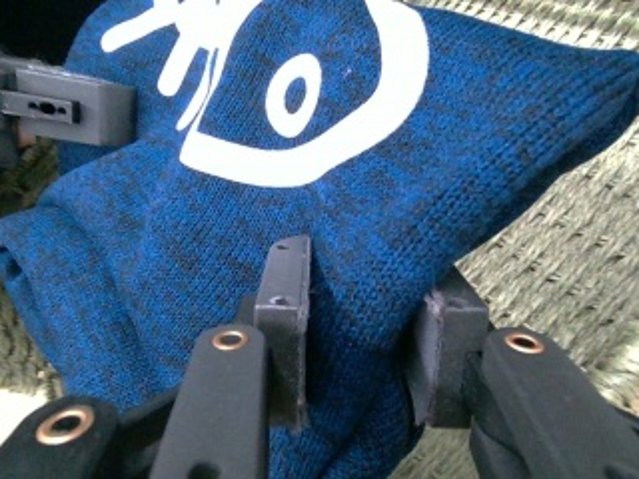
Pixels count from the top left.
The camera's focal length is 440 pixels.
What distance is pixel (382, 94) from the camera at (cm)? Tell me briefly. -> It's roughly 9.6 cm from the lens.
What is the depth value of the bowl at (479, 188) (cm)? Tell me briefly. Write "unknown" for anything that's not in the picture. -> unknown
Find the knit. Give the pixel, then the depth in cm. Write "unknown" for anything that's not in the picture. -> (356, 240), 8.6 cm
